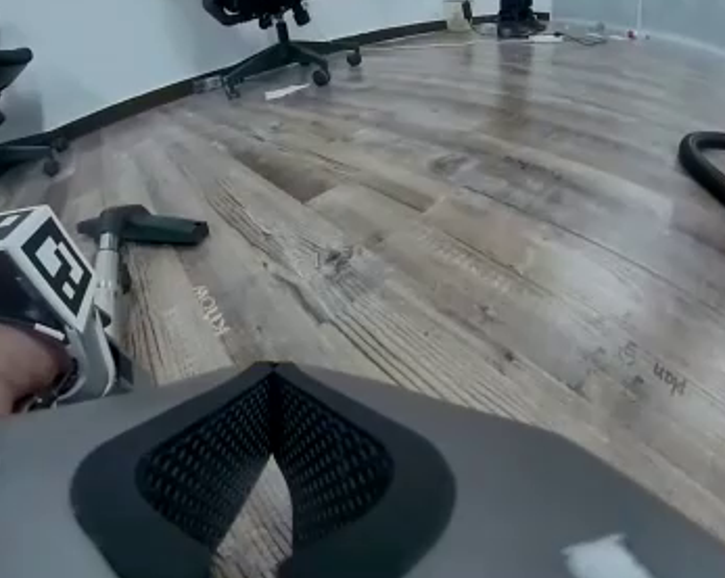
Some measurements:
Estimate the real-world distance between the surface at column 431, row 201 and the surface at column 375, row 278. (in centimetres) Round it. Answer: Around 17 cm, point to point.
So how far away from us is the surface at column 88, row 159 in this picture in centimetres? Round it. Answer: Maybe 73 cm.
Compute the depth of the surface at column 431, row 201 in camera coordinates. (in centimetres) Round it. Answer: The surface at column 431, row 201 sits about 44 cm away.
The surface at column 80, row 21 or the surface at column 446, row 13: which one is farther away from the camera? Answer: The surface at column 446, row 13, by depth.
